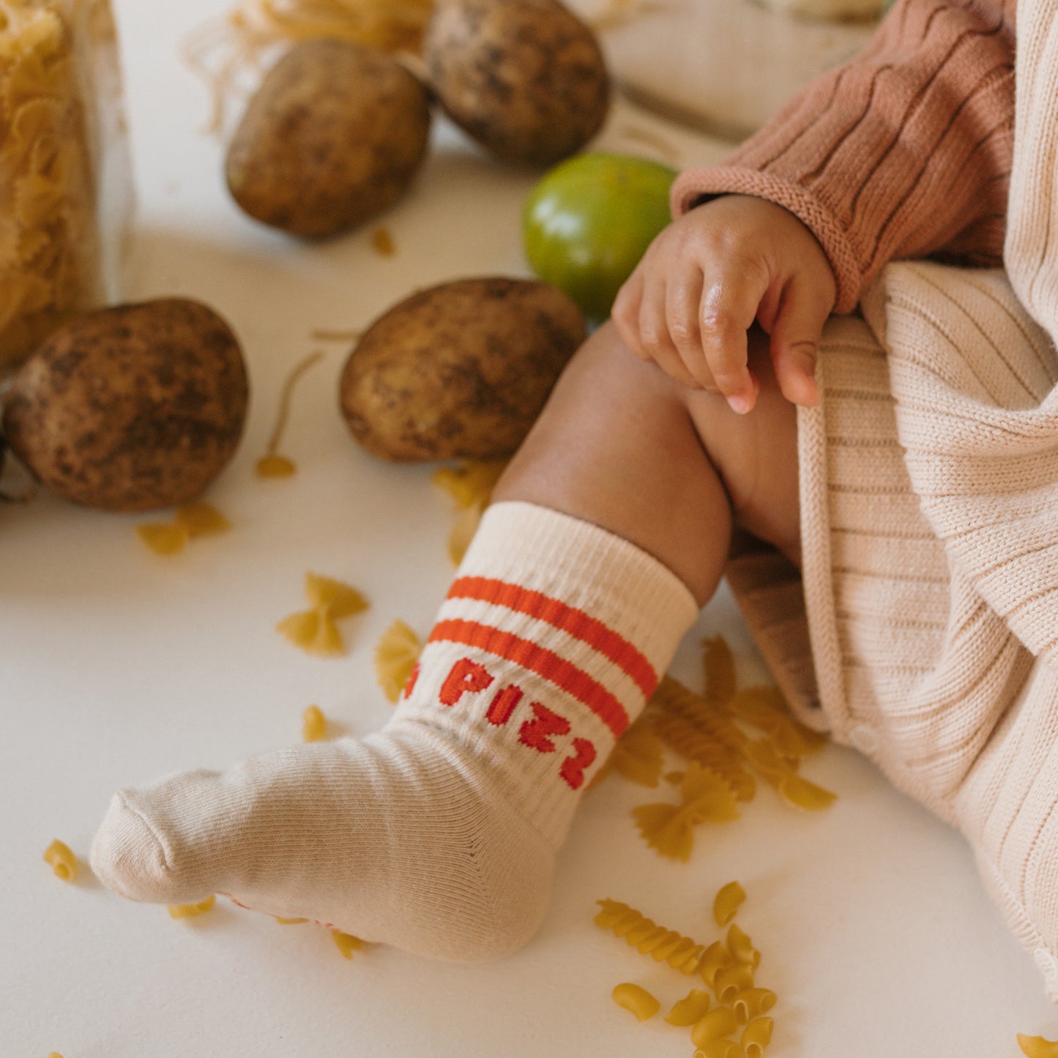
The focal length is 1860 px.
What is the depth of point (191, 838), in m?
0.389
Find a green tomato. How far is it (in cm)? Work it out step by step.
Pixel: (594, 223)
Endpoints: (553, 285), (640, 158)
Span in pixels = √((640 − 553)² + (285 − 158)²) = 154 px
Actual span ≈ 4.6 cm
Depth = focal length × actual span / span in pixels = 1860 × 4.6 / 154 = 55.6 cm
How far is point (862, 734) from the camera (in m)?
0.451
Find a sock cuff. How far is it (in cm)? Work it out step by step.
Pixel: (545, 655)
Endpoints: (497, 782), (592, 525)
Span in pixels = √((592 − 497)² + (782 − 525)²) = 274 px
Actual span ≈ 6.4 cm
Depth = focal length × actual span / span in pixels = 1860 × 6.4 / 274 = 43.4 cm
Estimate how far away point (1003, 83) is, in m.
0.452
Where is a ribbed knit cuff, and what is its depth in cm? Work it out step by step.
Pixel: (788, 201)
Endpoints: (689, 169), (862, 271)
Span in pixels = √((862 − 689)² + (271 − 169)²) = 201 px
Actual span ≈ 4.7 cm
Depth = focal length × actual span / span in pixels = 1860 × 4.7 / 201 = 43.5 cm
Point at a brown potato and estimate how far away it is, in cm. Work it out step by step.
Pixel: (459, 370)
Endpoints: (347, 422), (580, 312)
Span in pixels = √((580 − 347)² + (422 − 312)²) = 258 px
Actual span ≈ 7.0 cm
Depth = focal length × actual span / span in pixels = 1860 × 7.0 / 258 = 50.5 cm
